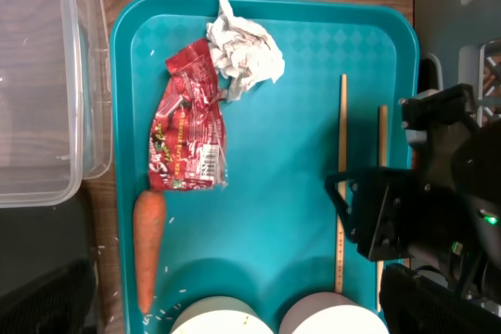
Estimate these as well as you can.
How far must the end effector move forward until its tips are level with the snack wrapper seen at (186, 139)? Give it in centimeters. 19.0 cm
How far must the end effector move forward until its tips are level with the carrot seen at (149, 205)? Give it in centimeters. 16.3 cm
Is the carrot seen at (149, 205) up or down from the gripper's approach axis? Down
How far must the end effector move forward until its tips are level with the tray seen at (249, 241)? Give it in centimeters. 18.6 cm
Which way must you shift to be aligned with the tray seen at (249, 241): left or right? Right
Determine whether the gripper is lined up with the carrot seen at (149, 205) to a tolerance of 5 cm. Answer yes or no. No
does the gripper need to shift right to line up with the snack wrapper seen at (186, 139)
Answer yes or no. No
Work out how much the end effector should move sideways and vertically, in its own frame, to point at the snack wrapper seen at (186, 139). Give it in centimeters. Left by 4.7 cm and down by 2.7 cm
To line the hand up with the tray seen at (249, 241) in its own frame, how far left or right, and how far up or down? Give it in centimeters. Right by 1.1 cm and down by 14.1 cm
